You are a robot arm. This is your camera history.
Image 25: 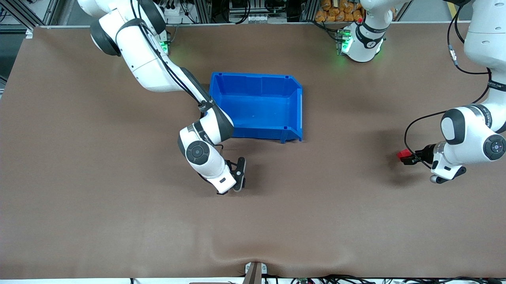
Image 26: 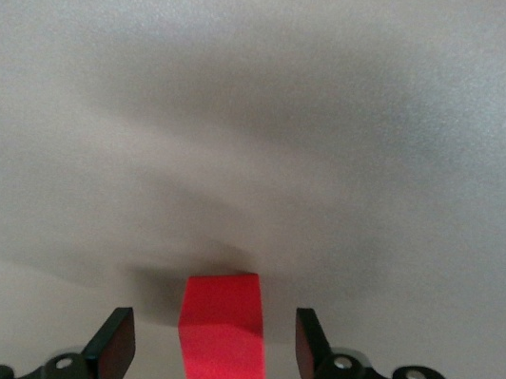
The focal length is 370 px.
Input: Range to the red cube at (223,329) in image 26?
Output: ~5.7 in
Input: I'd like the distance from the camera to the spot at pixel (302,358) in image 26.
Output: ~5.4 in
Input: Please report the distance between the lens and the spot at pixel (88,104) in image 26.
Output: ~5.9 in
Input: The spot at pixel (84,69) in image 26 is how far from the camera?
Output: ~5.7 in
